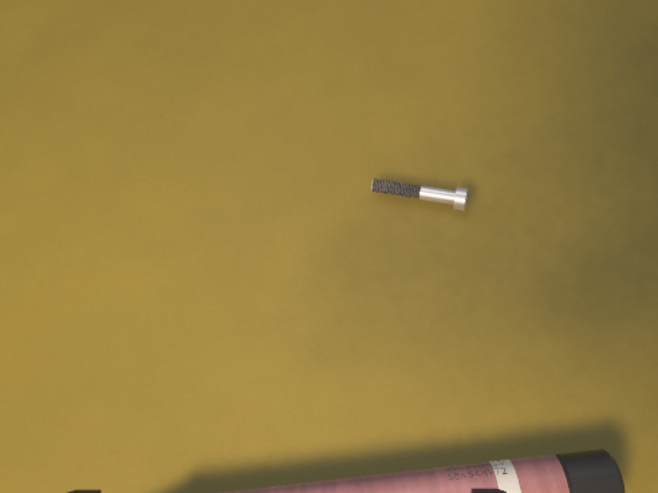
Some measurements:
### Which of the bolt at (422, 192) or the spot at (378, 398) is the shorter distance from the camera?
spot at (378, 398)

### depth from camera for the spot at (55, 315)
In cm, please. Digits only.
20.4

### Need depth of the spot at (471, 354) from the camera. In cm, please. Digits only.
18.3

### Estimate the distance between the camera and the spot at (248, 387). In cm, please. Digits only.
18.5

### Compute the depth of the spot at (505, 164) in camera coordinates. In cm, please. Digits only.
21.7

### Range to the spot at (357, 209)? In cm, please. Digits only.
21.4

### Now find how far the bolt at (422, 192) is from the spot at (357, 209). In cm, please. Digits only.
2.3

